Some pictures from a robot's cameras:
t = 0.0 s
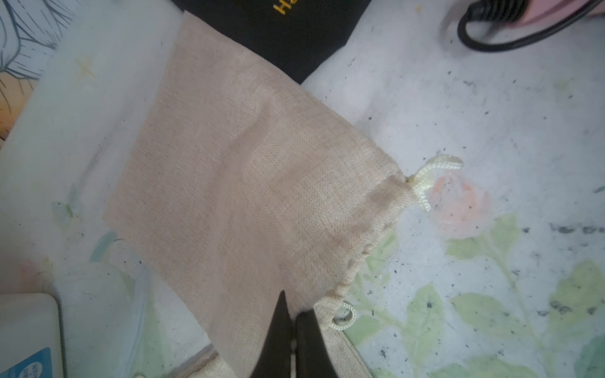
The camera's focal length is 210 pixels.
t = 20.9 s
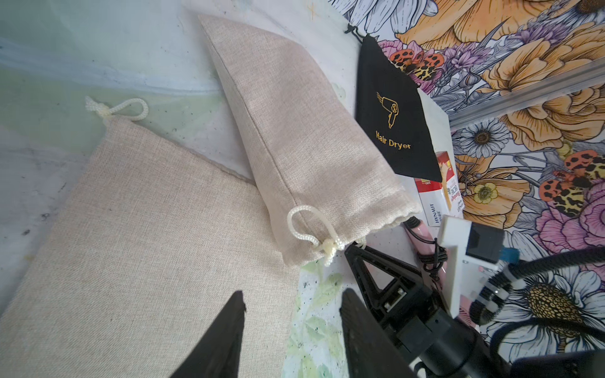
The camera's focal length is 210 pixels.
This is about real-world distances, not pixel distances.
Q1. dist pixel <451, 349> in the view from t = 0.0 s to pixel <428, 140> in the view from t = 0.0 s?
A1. Approx. 6.0 inches.

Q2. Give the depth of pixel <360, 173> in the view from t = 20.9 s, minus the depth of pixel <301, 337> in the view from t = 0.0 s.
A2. 3.2 inches.

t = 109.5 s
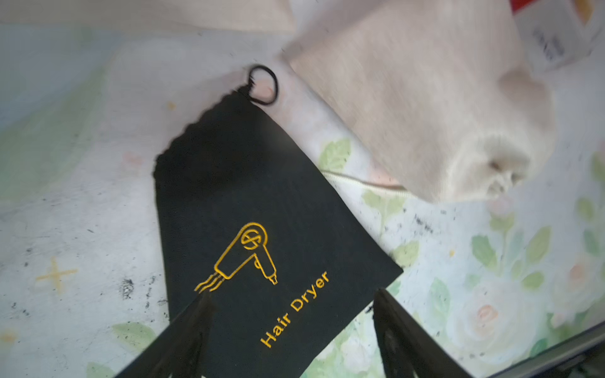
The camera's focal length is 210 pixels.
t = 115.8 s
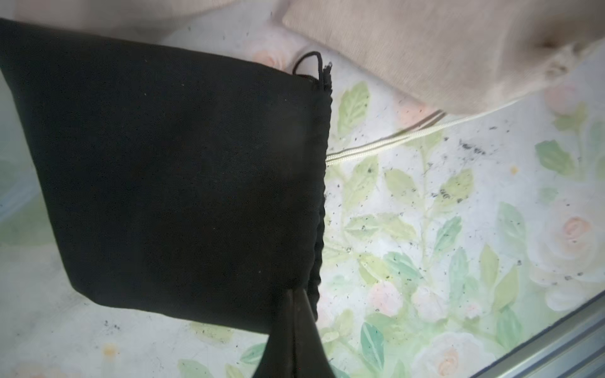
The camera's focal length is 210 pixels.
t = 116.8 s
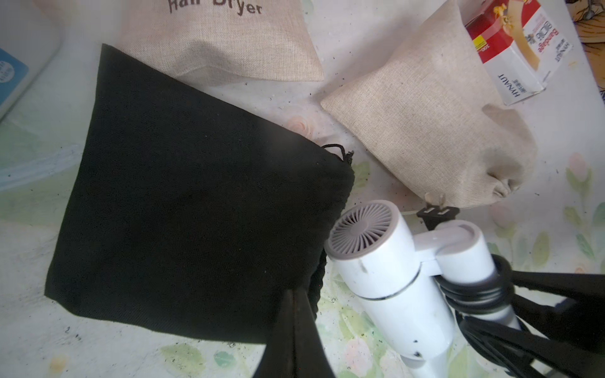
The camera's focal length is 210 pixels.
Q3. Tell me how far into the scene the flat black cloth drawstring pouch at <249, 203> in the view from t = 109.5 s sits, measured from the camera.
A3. Approx. 8.2 inches.

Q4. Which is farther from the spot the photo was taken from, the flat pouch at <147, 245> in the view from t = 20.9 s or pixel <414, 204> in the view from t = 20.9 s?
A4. The flat pouch at <147, 245> in the view from t = 20.9 s.

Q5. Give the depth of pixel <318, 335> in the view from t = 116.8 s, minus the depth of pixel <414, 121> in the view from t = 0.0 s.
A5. -4.0 inches.

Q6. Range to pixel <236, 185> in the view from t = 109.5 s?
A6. Approx. 8.1 inches.

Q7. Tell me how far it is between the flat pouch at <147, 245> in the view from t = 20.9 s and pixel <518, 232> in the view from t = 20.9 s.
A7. Approx. 33.0 inches.

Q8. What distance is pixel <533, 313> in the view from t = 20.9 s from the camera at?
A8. Approx. 21.0 inches.

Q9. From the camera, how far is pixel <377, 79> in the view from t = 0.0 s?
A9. Approx. 7.0 inches.

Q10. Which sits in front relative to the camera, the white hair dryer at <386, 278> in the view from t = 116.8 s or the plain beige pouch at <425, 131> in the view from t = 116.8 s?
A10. The white hair dryer.

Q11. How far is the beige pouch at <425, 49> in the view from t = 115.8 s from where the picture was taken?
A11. Approx. 6.2 inches.

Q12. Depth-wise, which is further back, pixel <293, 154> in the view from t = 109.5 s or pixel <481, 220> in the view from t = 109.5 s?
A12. Pixel <481, 220> in the view from t = 109.5 s.

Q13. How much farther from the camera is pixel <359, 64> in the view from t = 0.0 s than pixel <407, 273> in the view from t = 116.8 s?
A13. 1.2 inches.

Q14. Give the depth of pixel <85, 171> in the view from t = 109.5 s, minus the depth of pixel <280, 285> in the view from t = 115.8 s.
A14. 2.5 inches.

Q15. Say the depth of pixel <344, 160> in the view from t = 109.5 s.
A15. Approx. 9.2 inches.

